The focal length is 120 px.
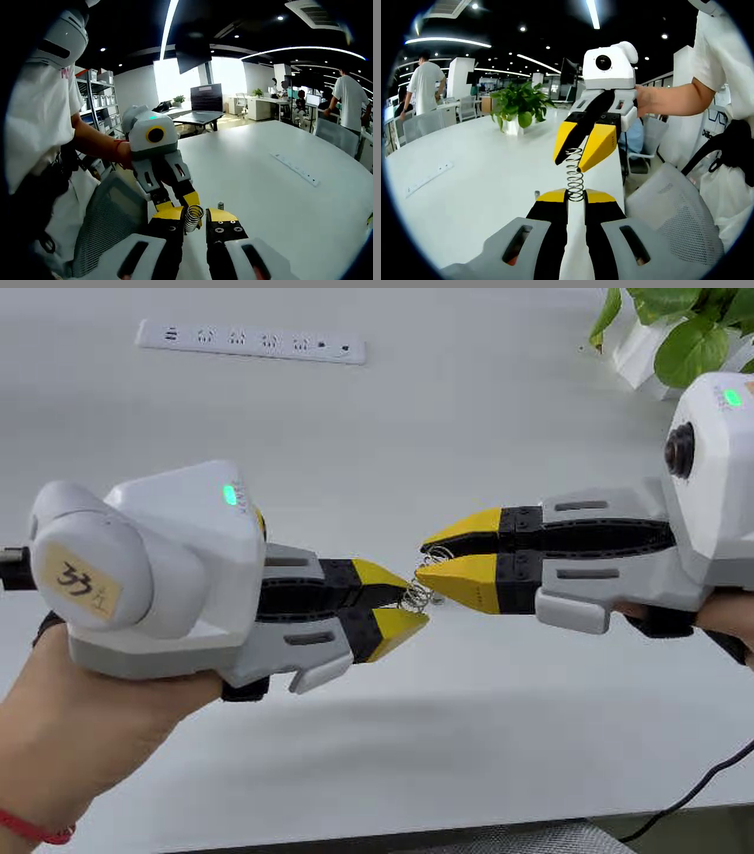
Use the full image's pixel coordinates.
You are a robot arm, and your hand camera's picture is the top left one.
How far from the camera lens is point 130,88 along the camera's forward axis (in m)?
3.422

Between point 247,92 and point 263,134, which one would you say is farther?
point 247,92

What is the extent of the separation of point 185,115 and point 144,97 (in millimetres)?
3365

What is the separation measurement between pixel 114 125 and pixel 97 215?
9.746 ft

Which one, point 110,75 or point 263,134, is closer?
point 263,134

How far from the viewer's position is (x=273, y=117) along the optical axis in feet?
12.161

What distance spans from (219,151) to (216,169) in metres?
0.149

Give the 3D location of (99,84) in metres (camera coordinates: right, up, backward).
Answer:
(-1.886, 1.289, -1.710)

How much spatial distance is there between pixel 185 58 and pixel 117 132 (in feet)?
10.010

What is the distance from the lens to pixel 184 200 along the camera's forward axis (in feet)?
0.584

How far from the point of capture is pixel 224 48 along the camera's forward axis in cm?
326.6

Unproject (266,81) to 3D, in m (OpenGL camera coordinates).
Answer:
(3.398, 3.113, -4.353)

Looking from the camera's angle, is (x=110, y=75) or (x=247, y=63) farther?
(x=247, y=63)

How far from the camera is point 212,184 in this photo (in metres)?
0.413

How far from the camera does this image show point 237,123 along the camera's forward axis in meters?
3.573

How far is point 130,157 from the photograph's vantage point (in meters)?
0.213

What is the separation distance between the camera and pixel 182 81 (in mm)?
3826
